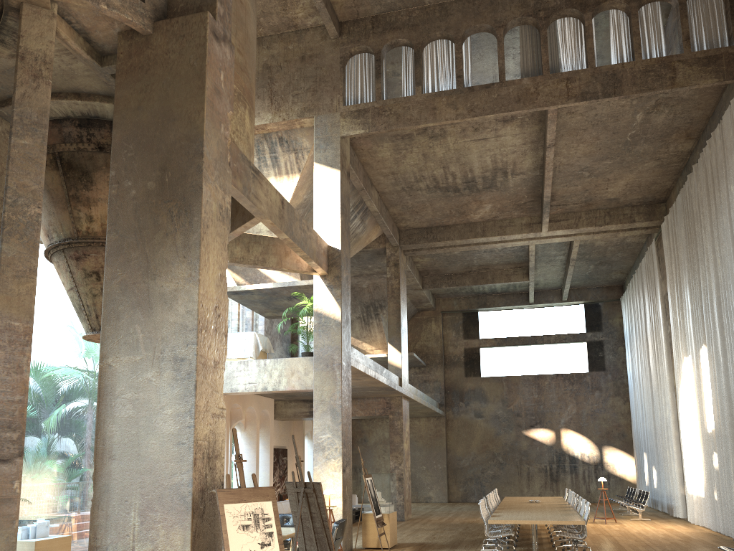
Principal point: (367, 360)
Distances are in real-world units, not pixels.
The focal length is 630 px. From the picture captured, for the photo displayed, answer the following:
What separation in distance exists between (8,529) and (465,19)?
42.2 feet

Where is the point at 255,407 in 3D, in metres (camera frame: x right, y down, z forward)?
(-3.35, 1.41, 18.90)

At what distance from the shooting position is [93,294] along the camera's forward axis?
29.8 ft

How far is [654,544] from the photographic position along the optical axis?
526 inches

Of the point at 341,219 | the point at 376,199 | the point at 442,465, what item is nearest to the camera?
the point at 341,219

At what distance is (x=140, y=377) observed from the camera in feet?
20.2

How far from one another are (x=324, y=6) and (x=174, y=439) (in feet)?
35.7

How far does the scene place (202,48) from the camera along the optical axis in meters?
6.58

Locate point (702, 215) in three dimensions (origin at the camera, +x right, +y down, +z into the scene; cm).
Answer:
(776, -336, 1459)

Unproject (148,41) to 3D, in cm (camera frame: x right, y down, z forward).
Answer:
(-235, -343, 677)

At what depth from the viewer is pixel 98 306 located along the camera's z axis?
9143 mm

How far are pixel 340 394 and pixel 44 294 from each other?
45.8m

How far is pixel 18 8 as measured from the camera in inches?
251

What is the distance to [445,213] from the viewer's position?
19.5 metres

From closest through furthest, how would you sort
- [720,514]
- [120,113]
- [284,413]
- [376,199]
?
[120,113] → [720,514] → [376,199] → [284,413]

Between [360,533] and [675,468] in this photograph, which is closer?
[360,533]

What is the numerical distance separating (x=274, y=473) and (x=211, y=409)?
15.0 metres

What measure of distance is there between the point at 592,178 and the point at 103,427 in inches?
595

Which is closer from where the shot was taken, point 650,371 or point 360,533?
point 360,533

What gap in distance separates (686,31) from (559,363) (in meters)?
45.1

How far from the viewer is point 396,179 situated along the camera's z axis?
17.1 meters

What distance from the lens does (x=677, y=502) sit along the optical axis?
18.7 m
